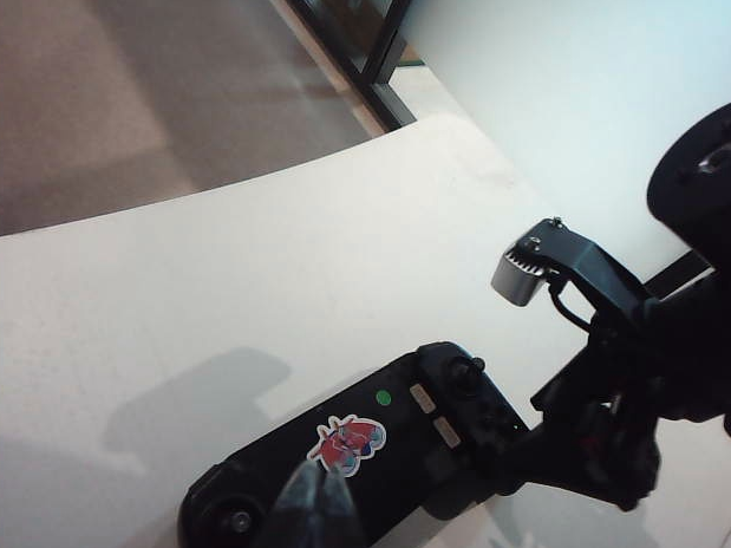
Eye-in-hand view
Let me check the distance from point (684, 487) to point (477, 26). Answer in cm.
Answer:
Approx. 133.0 cm.
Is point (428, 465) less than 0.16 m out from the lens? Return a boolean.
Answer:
False
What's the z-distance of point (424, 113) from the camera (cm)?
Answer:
Approx. 191.8 cm.
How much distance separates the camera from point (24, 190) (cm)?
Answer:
Approx. 122.2 cm.
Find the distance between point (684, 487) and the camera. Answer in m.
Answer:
Approx. 0.428 m.
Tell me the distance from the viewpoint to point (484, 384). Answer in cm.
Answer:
Approx. 36.1 cm.
